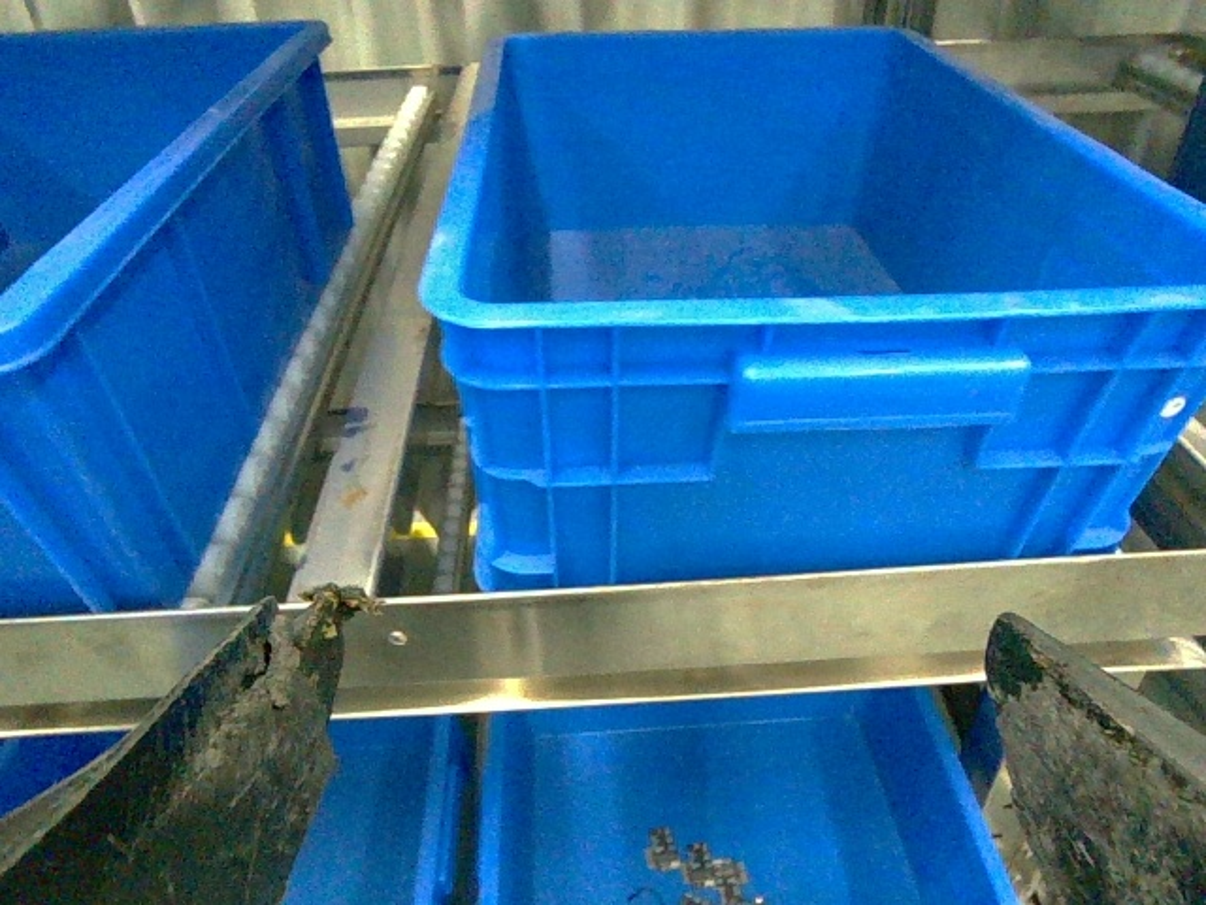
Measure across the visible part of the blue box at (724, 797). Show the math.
Real size ≈ 44.5 cm
Endpoints: (483, 797), (971, 797)
Size in the image = 971 − 483 = 488 px
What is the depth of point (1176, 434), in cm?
31.9
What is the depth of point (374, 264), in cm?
66.1
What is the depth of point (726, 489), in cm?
32.2
